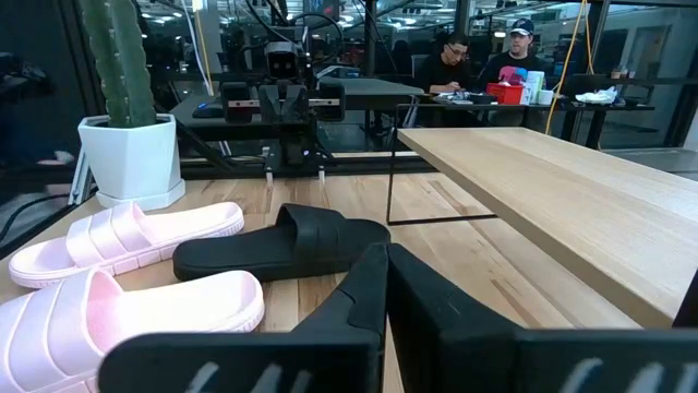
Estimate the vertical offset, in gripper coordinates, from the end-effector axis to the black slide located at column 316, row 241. 13.0 centimeters down
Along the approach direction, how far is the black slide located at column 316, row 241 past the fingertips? approx. 26.0 centimeters
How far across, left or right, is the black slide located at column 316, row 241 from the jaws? 5.6 centimeters to the left
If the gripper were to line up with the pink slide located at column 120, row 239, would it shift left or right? left
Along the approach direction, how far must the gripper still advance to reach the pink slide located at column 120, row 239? approx. 25.9 centimeters
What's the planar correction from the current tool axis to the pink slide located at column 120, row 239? 27.9 centimeters to the left, 12.8 centimeters down
